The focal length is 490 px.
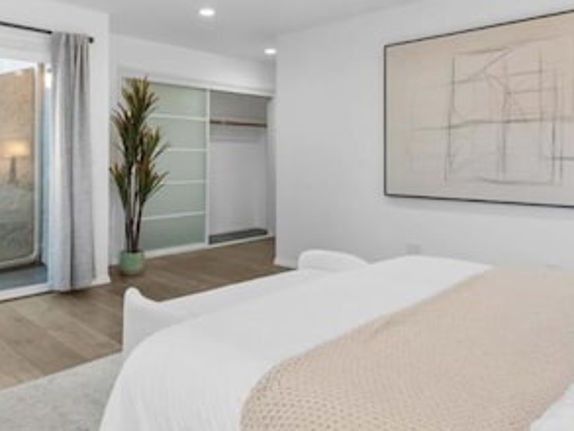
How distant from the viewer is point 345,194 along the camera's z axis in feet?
15.2

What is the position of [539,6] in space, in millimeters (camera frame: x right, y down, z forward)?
(1743, -1460, 3380)

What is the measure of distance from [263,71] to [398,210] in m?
3.36

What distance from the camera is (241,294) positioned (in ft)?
7.87

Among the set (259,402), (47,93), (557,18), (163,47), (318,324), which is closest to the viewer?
(259,402)

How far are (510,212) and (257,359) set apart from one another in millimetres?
2942

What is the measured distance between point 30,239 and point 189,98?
99.8 inches

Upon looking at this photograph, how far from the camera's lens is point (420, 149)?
4.02 meters

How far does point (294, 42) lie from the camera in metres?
4.91

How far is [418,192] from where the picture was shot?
408 centimetres

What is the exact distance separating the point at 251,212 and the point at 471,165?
408 centimetres

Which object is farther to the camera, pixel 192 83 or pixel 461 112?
pixel 192 83

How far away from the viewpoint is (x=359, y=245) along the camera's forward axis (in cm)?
458

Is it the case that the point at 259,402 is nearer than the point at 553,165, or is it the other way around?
the point at 259,402

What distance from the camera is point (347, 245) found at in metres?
4.67

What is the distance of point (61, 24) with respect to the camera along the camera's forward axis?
3999mm

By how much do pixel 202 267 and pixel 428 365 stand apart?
4094mm

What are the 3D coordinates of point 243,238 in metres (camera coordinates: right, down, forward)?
(-0.61, 0.27, 6.81)

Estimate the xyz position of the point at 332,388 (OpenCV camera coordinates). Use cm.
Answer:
(10, 39, 118)

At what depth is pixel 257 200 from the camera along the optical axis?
741cm

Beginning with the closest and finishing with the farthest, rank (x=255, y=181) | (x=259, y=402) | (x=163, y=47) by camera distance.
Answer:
(x=259, y=402)
(x=163, y=47)
(x=255, y=181)

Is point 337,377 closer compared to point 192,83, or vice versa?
point 337,377

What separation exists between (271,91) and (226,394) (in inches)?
239
